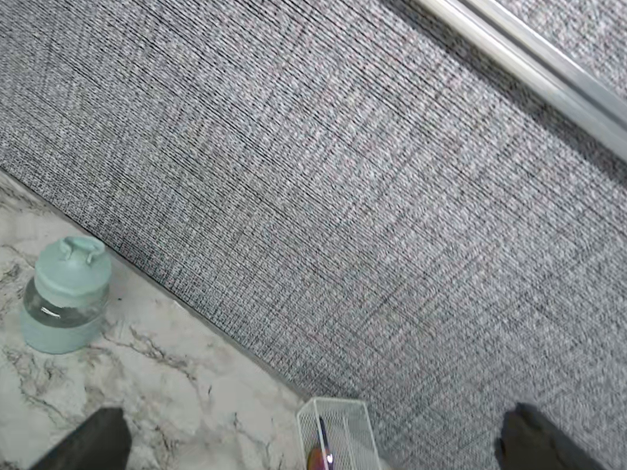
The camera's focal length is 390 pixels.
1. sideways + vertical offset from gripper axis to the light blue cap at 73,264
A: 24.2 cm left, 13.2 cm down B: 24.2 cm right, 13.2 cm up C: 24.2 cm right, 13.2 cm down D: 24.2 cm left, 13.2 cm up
A
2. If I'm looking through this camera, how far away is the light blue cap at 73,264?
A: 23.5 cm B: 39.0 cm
B
